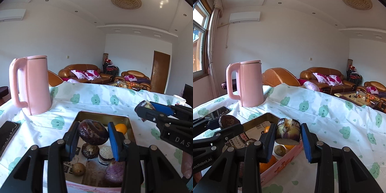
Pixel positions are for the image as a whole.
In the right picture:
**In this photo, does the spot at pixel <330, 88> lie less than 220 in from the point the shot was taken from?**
yes

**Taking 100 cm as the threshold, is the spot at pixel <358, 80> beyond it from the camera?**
yes

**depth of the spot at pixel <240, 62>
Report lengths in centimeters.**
33.6 cm or so.

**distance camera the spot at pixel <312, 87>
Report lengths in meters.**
It's 1.409 m away.

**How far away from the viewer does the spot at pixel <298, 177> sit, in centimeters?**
It's 13.1 cm away.

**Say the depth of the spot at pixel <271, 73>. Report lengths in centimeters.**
Maybe 149.0 cm.

